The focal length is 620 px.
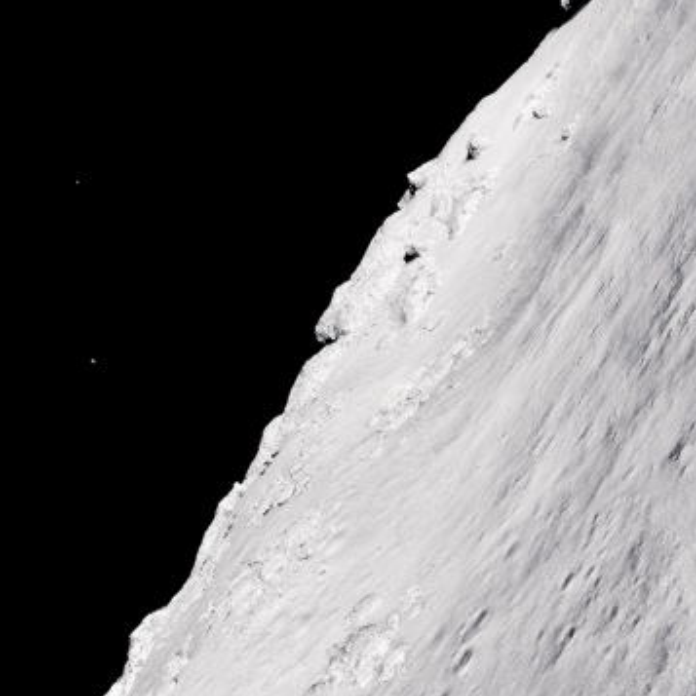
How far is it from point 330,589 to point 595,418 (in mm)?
13595

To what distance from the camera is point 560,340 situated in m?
26.1

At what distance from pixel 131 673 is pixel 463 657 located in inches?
1423

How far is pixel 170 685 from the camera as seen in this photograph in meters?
31.2

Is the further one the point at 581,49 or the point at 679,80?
the point at 581,49

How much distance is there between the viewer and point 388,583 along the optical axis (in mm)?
23259

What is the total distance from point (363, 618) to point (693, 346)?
45.2ft

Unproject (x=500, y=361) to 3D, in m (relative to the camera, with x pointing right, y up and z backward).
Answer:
(7.04, -0.63, -31.70)

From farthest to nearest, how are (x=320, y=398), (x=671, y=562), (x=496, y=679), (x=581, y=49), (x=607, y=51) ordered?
(x=581, y=49) > (x=607, y=51) > (x=320, y=398) > (x=496, y=679) > (x=671, y=562)

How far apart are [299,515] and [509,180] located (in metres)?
46.9

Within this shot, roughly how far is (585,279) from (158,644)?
3421 centimetres

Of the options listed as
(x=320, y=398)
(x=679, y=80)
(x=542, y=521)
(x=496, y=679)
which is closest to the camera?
(x=496, y=679)

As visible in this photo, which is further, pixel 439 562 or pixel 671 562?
pixel 439 562

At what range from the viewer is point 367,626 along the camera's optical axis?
21.7m

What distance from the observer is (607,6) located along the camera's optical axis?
77.6 m

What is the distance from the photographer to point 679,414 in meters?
15.0

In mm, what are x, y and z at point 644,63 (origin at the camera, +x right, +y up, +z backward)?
(21455, 21204, -50368)

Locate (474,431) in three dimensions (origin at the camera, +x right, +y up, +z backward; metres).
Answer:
(5.10, -3.51, -27.56)

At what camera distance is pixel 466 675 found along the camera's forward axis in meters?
15.6

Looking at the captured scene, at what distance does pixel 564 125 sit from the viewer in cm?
6530

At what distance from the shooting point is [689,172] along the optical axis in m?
24.8

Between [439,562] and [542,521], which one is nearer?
[542,521]

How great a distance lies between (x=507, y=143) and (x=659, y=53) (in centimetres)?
3156
